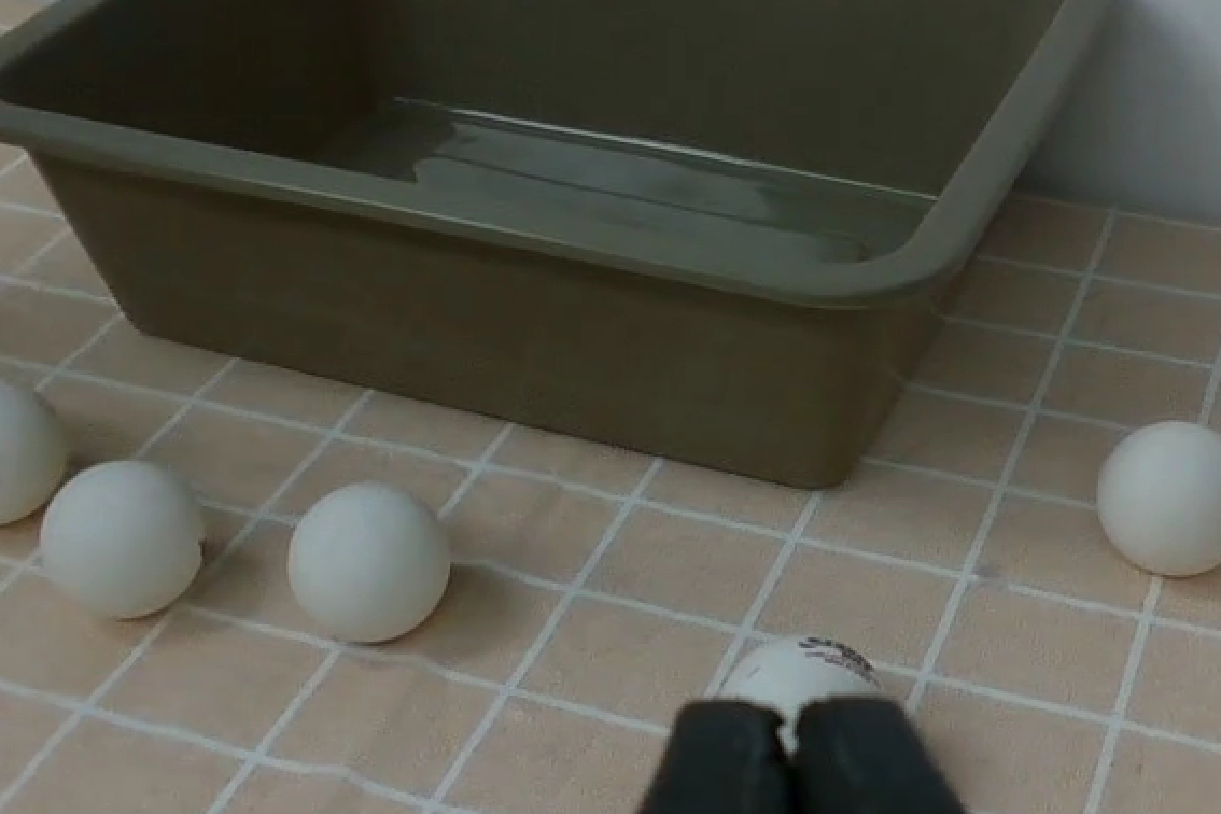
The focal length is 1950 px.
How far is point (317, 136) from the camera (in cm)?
71.0
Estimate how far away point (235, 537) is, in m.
0.54
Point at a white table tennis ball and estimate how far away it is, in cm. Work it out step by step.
Pixel: (1176, 483)
Endpoints: (1176, 423), (1176, 576)
Size in pixels = 576 - 423 = 153 px
Physical size ≈ 4.0 cm
Distance from the camera = focal length · physical size / size in pixels = 1950 · 4.0 / 153 = 51.0 cm
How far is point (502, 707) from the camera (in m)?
0.48
